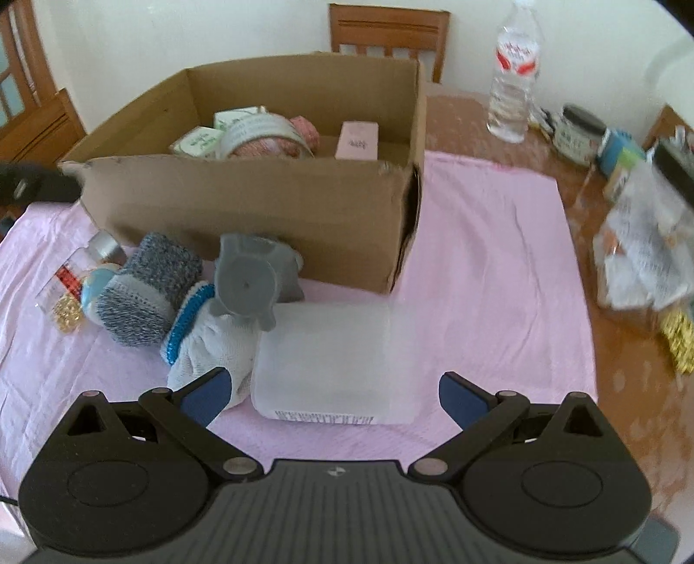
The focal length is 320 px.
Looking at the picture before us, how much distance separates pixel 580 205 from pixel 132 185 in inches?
17.23

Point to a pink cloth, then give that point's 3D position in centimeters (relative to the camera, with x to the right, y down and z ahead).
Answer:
(477, 260), at (10.9, -2.9, 23.6)

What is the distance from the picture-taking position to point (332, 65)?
27.0cm

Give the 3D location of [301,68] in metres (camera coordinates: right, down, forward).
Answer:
(-0.040, -0.245, 0.279)

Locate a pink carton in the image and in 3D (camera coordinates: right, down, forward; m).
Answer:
(358,141), at (0.019, -0.152, 0.286)

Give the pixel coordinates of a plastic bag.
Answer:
(646, 247)

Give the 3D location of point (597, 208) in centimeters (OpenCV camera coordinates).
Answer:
(31.5, -11.0, 28.7)

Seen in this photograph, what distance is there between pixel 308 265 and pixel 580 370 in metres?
0.208

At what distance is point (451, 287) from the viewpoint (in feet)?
0.729

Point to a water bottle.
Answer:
(514, 70)

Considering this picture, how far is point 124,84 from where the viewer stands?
1042 mm

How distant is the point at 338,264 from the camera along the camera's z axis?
204mm

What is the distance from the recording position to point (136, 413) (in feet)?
0.251

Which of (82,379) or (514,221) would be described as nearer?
(82,379)

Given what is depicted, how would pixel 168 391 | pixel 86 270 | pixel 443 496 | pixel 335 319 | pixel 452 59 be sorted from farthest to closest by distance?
pixel 452 59
pixel 86 270
pixel 335 319
pixel 168 391
pixel 443 496

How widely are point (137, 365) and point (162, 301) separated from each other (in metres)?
0.055

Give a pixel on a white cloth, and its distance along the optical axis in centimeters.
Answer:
(213,343), 16.4 centimeters

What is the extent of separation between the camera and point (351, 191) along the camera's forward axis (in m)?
0.151

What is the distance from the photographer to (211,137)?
279mm

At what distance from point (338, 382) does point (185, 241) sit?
0.161 meters

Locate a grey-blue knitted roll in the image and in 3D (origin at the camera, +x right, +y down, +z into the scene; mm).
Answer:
(148,286), at (-119, -7, 177)

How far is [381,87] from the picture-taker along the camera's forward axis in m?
0.280

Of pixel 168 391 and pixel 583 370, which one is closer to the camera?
pixel 168 391
